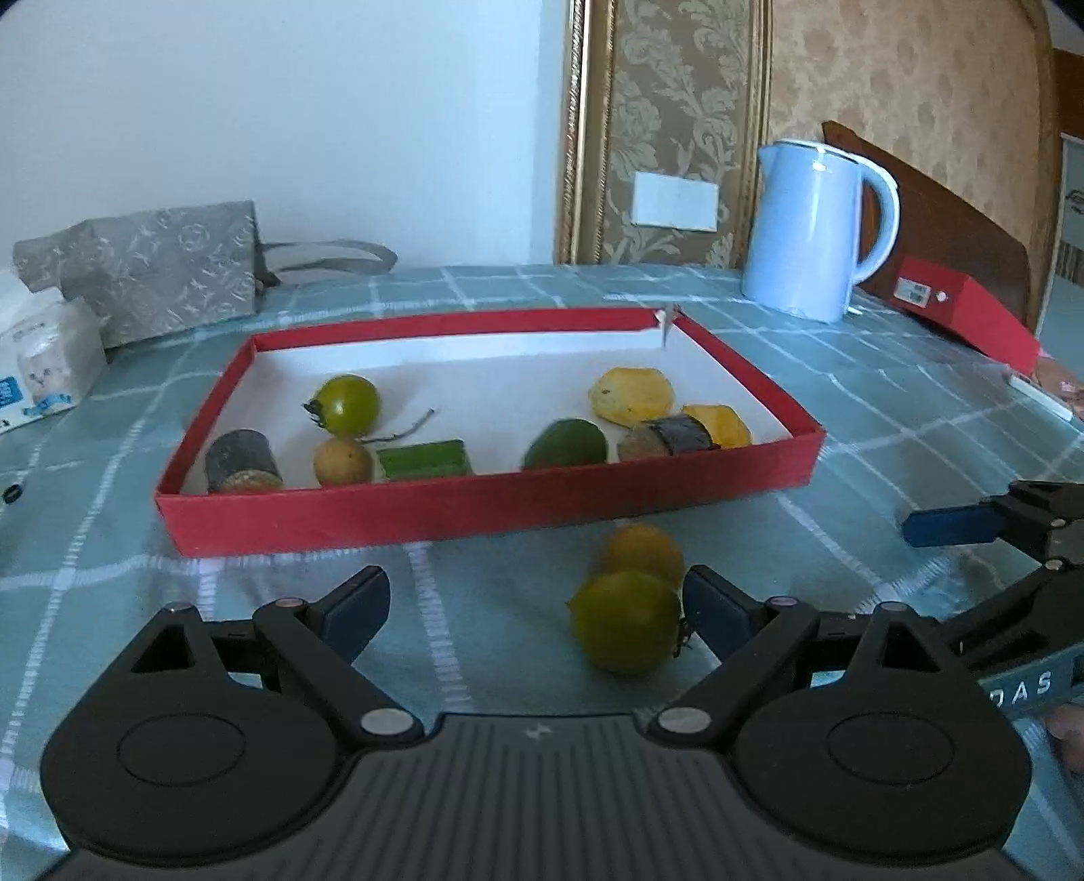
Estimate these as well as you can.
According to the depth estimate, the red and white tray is three hundred twenty-nine millimetres from the camera.
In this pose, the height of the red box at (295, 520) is thirty-one millimetres.
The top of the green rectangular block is thirty-five millimetres above the work surface.
